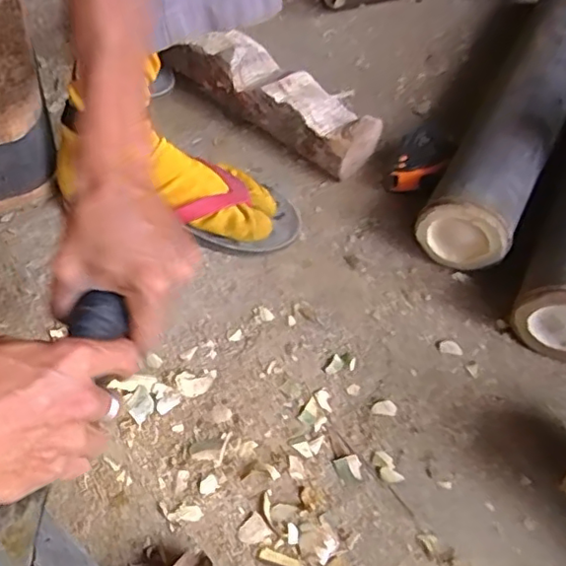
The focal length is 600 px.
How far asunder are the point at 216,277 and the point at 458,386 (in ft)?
0.754

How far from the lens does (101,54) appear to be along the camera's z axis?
1.065ft

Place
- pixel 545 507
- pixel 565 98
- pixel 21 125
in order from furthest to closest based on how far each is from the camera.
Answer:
pixel 565 98, pixel 21 125, pixel 545 507

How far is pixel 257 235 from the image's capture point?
56.7 cm

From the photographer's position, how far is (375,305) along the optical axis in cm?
55.5

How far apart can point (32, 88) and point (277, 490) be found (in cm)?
42.2

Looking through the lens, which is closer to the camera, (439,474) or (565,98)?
(439,474)

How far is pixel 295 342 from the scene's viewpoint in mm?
527

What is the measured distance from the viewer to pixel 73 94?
511 mm

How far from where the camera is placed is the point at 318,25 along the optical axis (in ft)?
2.712

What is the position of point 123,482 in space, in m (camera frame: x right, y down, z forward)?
(-0.123, 0.153, 0.436)

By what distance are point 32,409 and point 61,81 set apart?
1.923ft

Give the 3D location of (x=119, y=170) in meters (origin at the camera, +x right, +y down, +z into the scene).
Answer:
(-0.096, -0.064, 0.343)

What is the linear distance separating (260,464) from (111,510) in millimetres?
117

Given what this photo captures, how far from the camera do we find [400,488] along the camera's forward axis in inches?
17.71

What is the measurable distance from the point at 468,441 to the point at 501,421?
0.106 ft

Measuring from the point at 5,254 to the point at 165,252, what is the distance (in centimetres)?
29.1

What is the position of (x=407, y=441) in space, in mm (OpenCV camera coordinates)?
(94, 125, 476)

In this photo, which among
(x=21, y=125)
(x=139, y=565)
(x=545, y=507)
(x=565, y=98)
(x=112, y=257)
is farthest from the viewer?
(x=565, y=98)

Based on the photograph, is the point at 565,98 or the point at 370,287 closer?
the point at 370,287

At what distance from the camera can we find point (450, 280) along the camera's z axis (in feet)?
1.885

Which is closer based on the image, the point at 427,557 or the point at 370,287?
the point at 427,557

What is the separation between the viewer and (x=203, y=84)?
0.680 m
